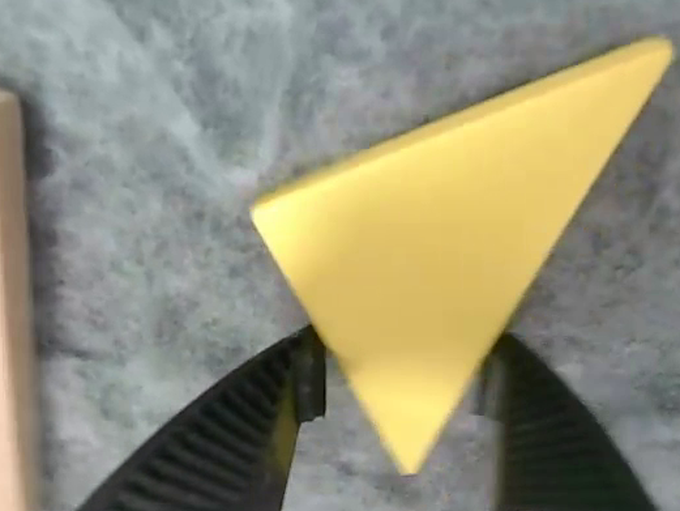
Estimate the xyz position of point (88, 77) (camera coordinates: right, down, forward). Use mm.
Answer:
(-40, -29, 97)

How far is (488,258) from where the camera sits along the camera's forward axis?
0.322 feet

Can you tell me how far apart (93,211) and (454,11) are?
7.2cm

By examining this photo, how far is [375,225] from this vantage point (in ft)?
0.321

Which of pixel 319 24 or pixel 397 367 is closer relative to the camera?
pixel 319 24

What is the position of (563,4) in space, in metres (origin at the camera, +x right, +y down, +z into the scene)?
(0.033, -0.037, 0.086)

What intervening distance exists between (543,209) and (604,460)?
1.55 inches

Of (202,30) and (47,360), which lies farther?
(47,360)

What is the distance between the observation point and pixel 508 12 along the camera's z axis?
87mm

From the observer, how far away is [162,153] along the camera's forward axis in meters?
0.102

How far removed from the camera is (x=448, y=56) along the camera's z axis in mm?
91

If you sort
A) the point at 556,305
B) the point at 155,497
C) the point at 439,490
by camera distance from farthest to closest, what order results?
1. the point at 439,490
2. the point at 556,305
3. the point at 155,497

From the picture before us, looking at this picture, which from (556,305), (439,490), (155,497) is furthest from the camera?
(439,490)

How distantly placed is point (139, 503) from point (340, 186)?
54 mm

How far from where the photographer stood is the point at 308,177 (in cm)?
10.1

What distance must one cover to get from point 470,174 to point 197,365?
7.0 centimetres

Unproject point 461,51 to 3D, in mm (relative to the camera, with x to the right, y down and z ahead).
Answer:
(19, -32, 90)

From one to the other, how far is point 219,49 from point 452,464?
0.100 m

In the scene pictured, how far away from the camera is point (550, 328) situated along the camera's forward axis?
0.114 metres

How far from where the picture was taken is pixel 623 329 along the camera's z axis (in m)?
0.112

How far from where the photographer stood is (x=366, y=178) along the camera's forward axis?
9.4 cm

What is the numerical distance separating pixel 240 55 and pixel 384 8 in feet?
0.077

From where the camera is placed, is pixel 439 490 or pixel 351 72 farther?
pixel 439 490
